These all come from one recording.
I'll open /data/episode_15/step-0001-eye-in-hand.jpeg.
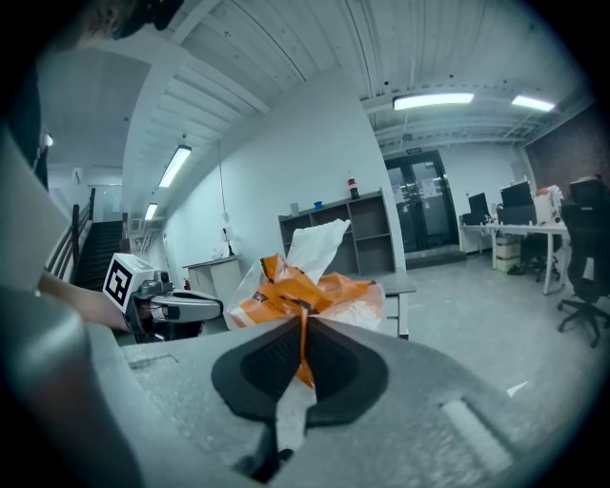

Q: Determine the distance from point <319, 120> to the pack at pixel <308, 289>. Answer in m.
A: About 1.60 meters
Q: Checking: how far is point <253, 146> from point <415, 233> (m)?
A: About 3.90 meters
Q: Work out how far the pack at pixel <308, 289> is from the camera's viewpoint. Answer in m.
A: About 0.11 meters
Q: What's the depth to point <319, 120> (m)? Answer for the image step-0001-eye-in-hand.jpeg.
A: About 1.13 meters
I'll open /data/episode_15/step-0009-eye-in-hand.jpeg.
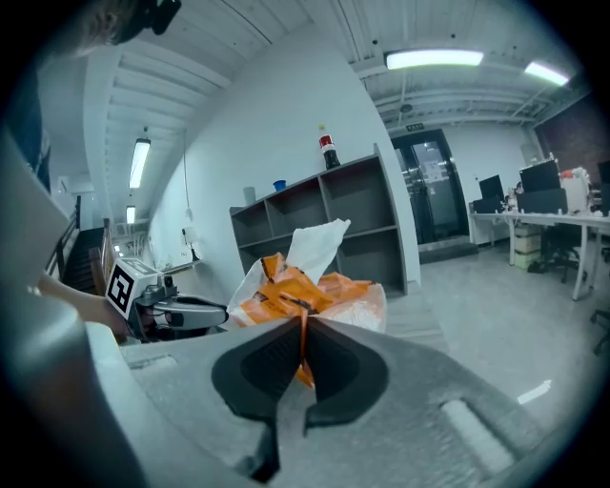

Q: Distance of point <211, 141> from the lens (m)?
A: About 1.07 meters
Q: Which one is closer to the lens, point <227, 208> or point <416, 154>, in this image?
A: Point <227, 208>
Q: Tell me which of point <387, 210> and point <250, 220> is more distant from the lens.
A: Point <250, 220>
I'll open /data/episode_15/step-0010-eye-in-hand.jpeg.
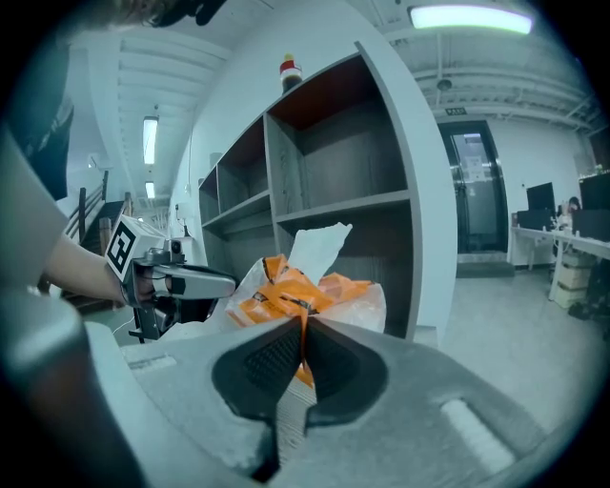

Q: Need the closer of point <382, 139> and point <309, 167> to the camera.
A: Point <382, 139>
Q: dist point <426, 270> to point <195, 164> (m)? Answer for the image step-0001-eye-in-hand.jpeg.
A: About 5.27 meters
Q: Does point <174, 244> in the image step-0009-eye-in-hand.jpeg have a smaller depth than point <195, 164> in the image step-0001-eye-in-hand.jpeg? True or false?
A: True
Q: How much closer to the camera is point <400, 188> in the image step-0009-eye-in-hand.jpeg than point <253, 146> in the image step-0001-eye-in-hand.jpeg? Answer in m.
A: 0.98 meters
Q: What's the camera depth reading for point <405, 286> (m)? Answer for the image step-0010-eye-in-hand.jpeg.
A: About 0.27 meters
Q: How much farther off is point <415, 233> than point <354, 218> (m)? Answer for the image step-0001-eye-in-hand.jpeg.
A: About 2.00 meters
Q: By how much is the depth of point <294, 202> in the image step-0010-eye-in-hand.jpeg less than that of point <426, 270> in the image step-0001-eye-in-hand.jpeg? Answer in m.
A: 2.26 meters
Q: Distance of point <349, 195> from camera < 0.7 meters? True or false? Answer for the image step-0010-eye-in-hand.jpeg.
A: True
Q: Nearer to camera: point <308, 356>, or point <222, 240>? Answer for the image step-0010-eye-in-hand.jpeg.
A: Point <308, 356>
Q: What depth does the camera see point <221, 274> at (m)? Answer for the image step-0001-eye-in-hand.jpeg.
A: About 1.28 meters
